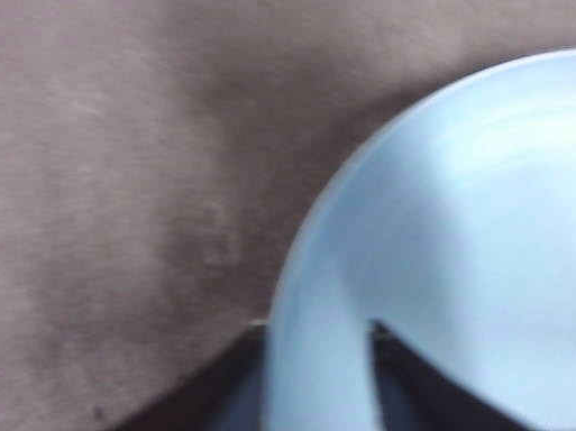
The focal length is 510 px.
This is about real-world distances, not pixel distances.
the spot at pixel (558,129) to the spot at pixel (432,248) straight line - 5.8 cm.
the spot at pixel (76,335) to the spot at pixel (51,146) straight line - 7.0 cm.
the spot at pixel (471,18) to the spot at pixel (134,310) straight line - 16.5 cm.
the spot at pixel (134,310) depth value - 18.0 cm.
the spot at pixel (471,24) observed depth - 19.4 cm.
